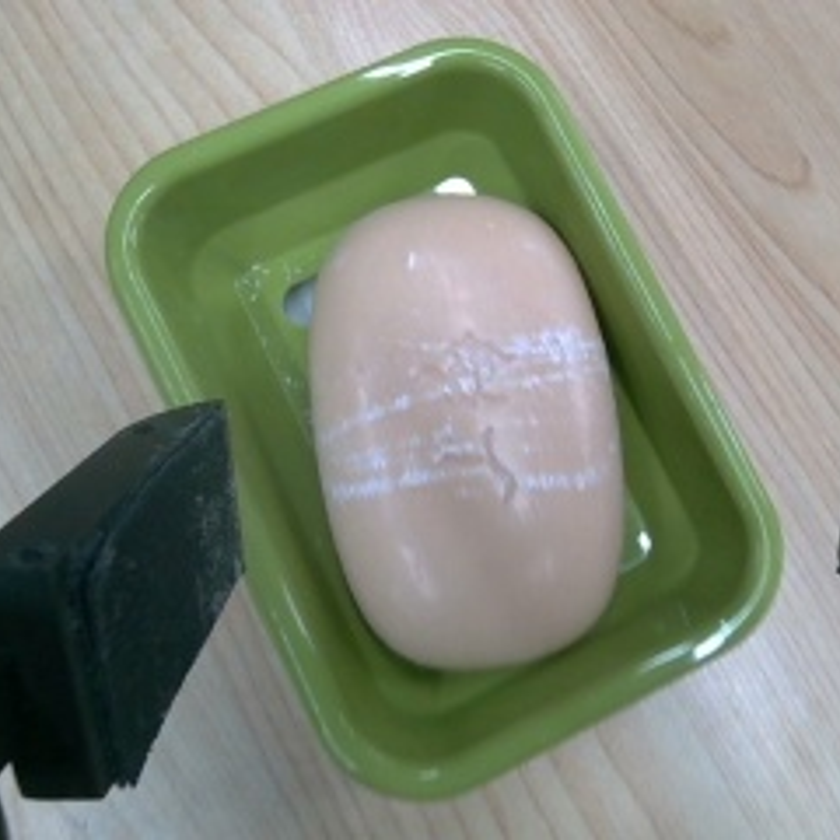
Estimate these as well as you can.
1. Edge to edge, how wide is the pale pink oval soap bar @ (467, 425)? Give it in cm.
I'd put it at 5.4 cm.
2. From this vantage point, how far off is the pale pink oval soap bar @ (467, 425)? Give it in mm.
Its depth is about 134 mm.
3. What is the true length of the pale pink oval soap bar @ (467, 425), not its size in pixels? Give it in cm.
Somewhere around 8.8 cm.
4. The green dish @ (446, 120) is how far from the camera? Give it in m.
0.166 m or so.
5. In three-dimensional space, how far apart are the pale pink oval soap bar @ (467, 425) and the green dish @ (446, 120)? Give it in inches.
2.9 in
